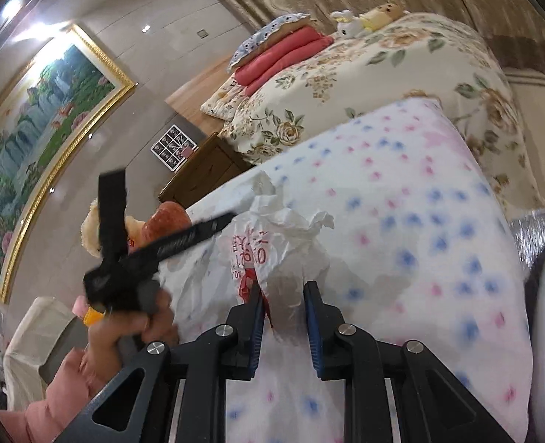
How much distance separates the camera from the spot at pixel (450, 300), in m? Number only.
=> 0.080
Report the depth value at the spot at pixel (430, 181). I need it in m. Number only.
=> 0.131
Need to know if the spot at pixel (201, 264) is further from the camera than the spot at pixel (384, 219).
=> yes
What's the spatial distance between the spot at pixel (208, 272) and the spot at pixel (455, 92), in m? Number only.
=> 0.696
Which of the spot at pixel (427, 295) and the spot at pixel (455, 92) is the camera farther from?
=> spot at pixel (455, 92)
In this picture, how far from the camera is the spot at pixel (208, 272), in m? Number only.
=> 0.256
